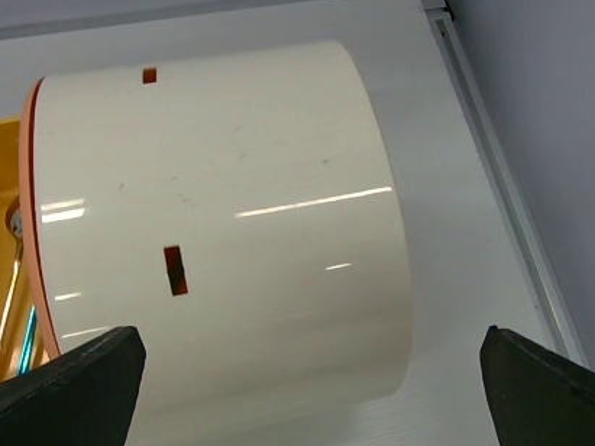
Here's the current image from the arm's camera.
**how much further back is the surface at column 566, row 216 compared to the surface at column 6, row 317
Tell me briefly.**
About 14.3 centimeters further away.

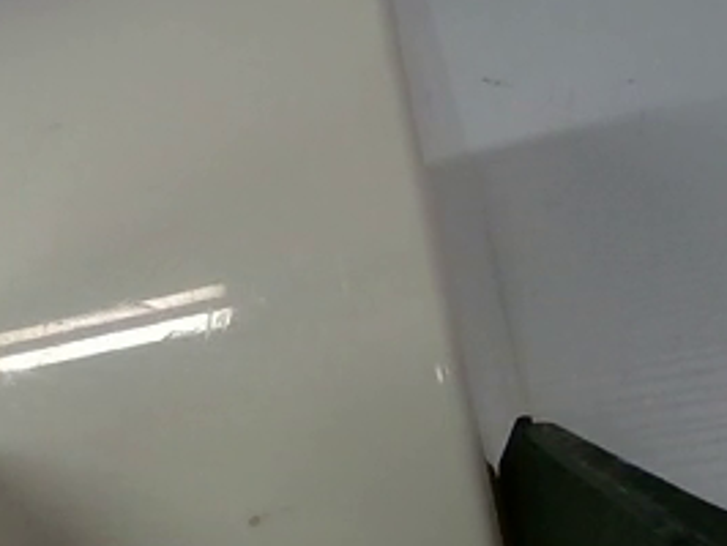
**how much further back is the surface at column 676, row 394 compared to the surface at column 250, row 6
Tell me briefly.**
About 20.7 centimeters further away.

